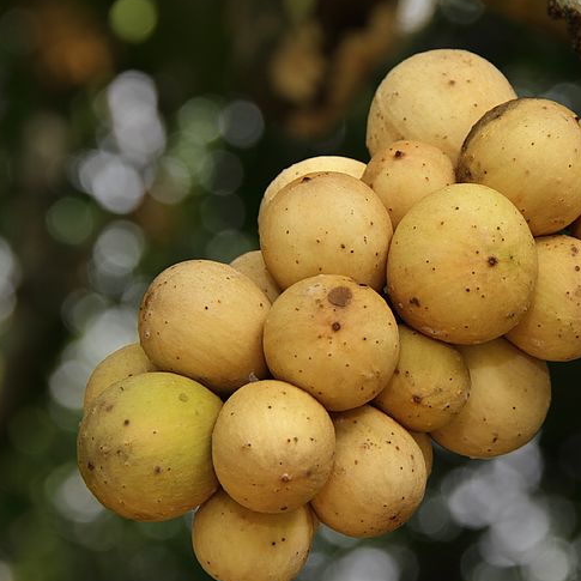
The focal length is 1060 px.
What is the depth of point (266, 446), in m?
1.908
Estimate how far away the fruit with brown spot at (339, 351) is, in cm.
196.7
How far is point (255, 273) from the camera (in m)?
2.236
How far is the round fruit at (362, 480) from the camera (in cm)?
205.3
